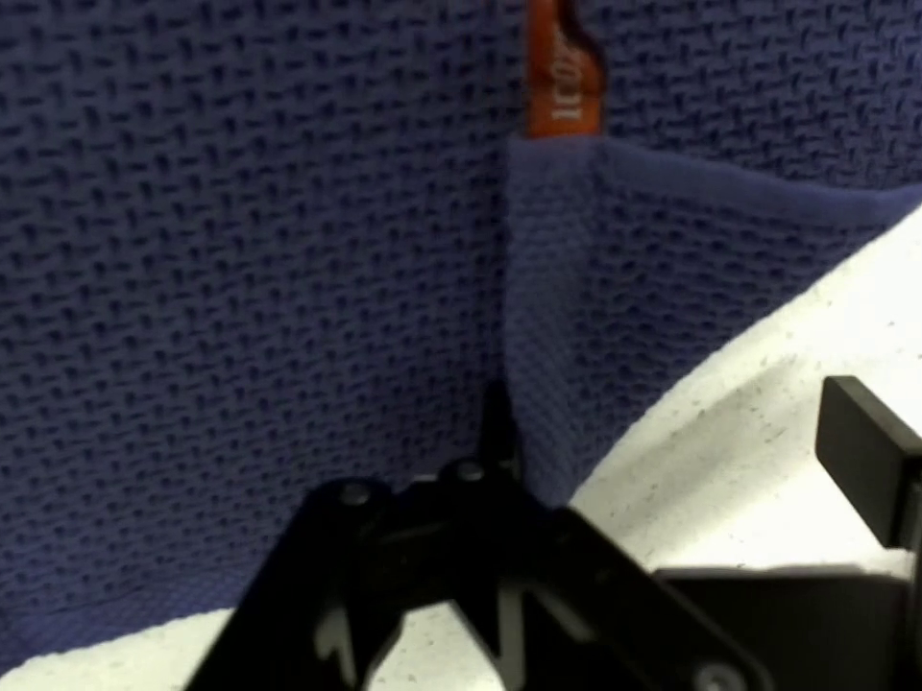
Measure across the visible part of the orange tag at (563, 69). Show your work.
True span ≈ 1.2 cm
Edge pixels: (526, 69), (602, 69)
Apparent span = 602 - 526 = 76 px
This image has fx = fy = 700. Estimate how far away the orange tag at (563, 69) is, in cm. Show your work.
Depth = focal length · true span / apparent span = 700 · 1.2 / 76 = 11.1 cm
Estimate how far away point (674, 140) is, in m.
0.123
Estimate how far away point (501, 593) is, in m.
0.101
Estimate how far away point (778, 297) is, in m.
0.139
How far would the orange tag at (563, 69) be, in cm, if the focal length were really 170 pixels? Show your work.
Depth = focal length · true span / apparent span = 170 · 1.2 / 76 = 2.7 cm
